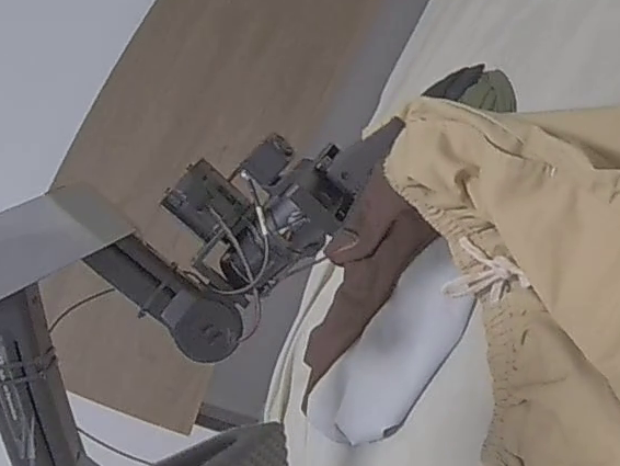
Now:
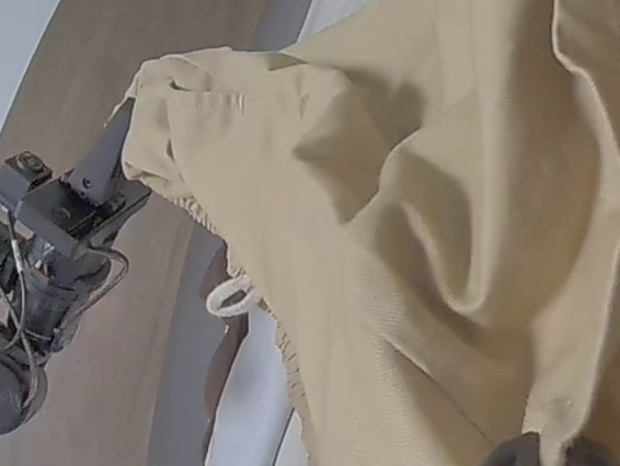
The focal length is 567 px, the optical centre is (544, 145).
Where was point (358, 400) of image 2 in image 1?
out of view
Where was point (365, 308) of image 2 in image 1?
out of view
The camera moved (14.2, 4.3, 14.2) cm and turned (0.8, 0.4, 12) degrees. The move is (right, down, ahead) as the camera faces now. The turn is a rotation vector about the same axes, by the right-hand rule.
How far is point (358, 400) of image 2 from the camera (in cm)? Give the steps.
Match in image 1: out of view, so can't triangulate
Depth by eye ≈ 10.5 cm
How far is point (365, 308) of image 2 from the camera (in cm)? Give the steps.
Match in image 1: out of view, so can't triangulate
Depth by eye ≈ 10.5 cm
